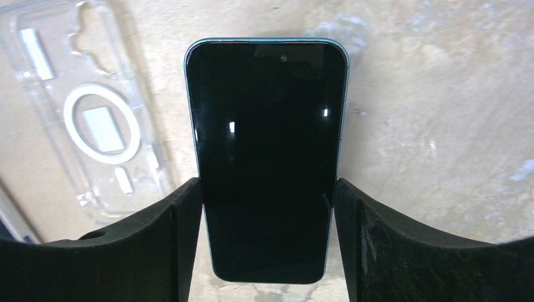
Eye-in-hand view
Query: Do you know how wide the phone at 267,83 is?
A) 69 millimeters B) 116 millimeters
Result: A) 69 millimeters
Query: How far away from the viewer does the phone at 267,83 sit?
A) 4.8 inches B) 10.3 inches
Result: A) 4.8 inches
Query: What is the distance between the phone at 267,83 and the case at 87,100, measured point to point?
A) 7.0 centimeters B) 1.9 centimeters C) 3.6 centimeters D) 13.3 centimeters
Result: D) 13.3 centimeters
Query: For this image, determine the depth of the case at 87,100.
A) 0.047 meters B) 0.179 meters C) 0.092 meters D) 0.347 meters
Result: B) 0.179 meters
